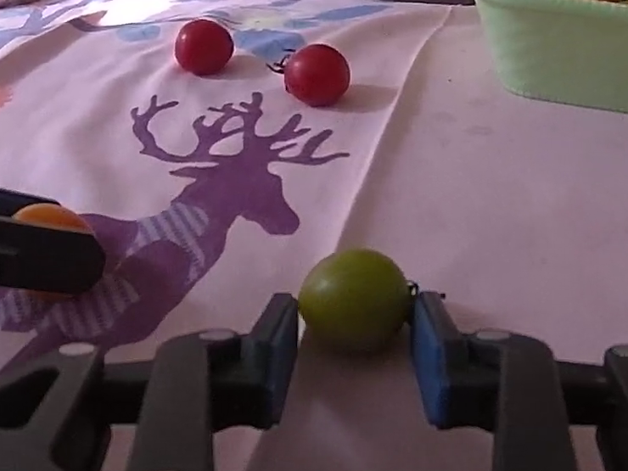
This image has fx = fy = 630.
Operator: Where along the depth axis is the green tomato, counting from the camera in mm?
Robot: ~134 mm
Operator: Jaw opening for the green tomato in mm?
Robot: ~25 mm
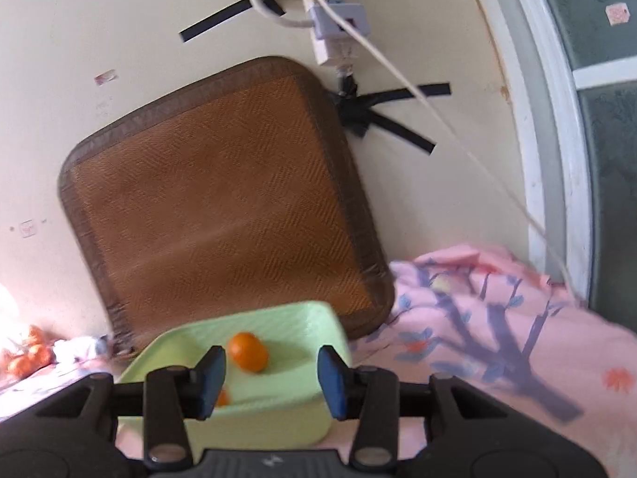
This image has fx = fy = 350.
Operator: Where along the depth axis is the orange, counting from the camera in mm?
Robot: ~315 mm
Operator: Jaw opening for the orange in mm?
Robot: ~44 mm
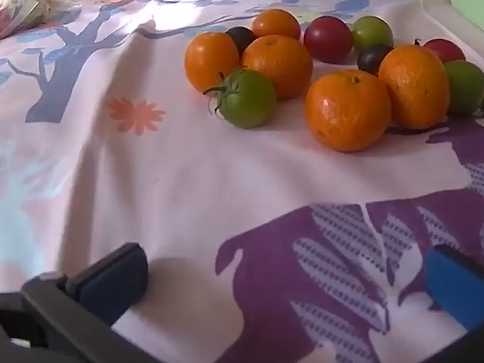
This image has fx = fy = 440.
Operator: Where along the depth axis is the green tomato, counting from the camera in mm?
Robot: ~199 mm
